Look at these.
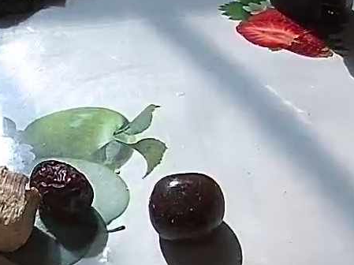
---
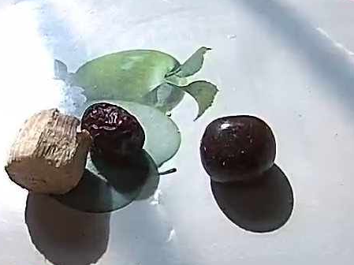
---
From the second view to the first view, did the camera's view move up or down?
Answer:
Up.
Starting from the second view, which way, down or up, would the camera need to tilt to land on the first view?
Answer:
Up.
